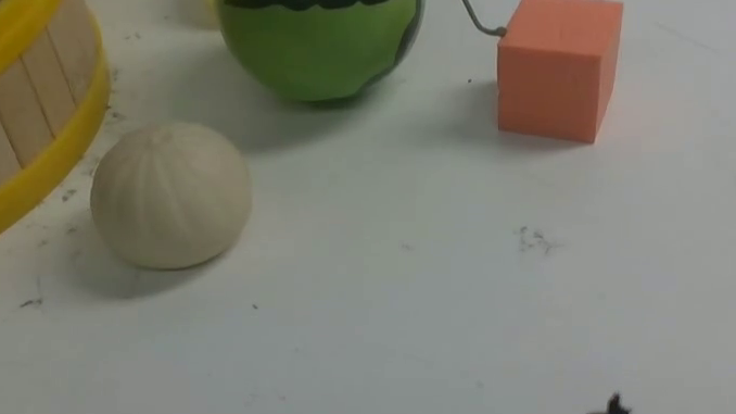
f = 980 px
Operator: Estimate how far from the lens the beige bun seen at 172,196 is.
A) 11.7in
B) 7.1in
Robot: A)
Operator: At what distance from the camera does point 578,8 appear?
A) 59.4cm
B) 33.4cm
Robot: B)
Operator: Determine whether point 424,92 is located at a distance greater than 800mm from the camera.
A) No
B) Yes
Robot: A)
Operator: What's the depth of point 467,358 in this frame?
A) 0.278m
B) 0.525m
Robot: A)
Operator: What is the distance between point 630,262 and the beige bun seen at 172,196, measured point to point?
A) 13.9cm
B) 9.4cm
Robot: A)
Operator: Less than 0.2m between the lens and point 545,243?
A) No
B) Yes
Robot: A)
